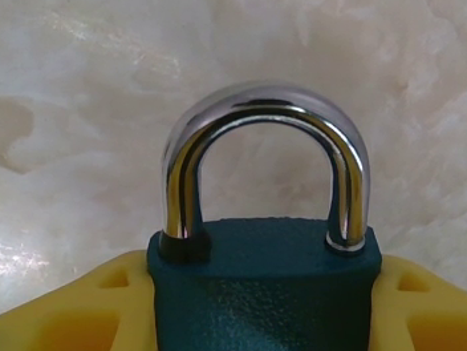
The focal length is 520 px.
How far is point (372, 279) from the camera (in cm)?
8.4
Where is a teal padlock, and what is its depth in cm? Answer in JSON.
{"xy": [262, 299], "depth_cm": 7.7}
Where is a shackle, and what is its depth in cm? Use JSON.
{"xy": [264, 101], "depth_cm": 7.2}
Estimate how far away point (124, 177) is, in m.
0.219
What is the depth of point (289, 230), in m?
0.088
